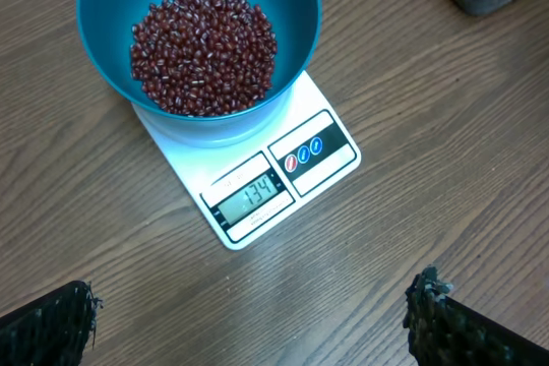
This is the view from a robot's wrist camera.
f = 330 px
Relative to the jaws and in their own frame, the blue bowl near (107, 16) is 11 cm left, 8 cm up and 20 cm forward.
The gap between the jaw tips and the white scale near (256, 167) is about 20 cm.
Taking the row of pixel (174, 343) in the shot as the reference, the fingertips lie above it.
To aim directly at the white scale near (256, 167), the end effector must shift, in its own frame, down.
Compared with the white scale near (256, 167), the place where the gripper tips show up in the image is lower.
